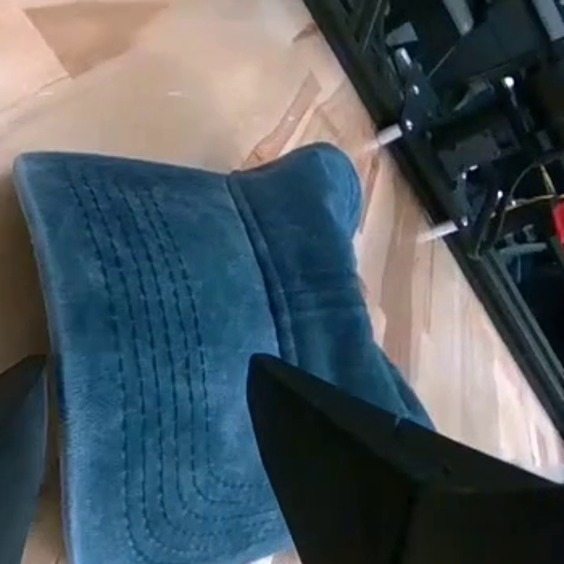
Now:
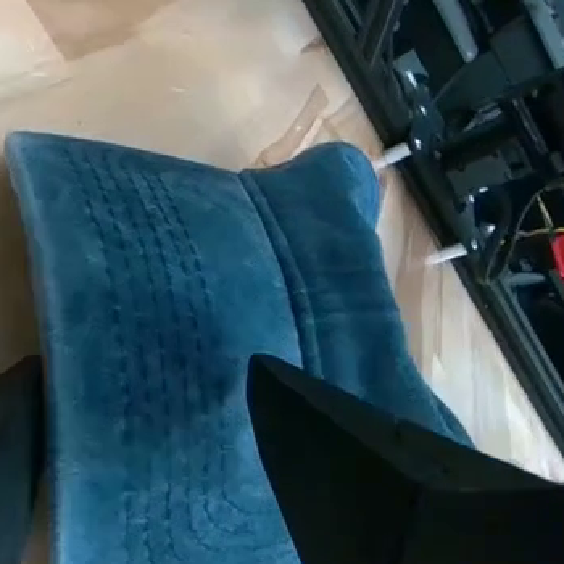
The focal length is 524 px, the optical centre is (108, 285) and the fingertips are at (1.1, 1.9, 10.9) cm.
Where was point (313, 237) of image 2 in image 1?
[290, 242]
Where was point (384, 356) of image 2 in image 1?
[352, 347]
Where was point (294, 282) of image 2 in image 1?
[272, 284]
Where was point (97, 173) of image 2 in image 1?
[95, 194]
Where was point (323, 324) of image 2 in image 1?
[298, 321]
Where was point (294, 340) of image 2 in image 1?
[272, 336]
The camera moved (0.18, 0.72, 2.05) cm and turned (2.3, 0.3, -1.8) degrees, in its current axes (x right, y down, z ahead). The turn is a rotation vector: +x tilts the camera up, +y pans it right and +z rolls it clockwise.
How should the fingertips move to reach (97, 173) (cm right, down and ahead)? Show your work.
In image 1: (95, 194)
Lens distortion: small
Without the rotation = (95, 194) rotated by (-2.3, -0.3, 1.8) degrees = (95, 215)
Shift in y = 215 − 173 = 42 px
Pixels from centre = 215 − 285 = -70 px
Depth = (focal length × move down − pixels from centre × move ahead) / shift = (524 × 0.72 − (-70) × 2.05) / 42 = (377.28 − (-143.5)) / 42 = 520.78 / 42 = 12.4 cm
Right of the camera = (x − centre x) × depth / focal length = (97 − 108) × 12.4 / 524 = -0.3 cm
Down from the camera = (y − centre y) × depth / focal length = (173 − 285) × 12.4 / 524 = -2.7 cm
From the fingertips = (right, down, depth) − fingertips = (-0.3, -2.7, 12.4) − (1.1, 1.9, 10.9) = (-1.4, -4.6, 1.5) cm
Is that point where the fingertips would close? no
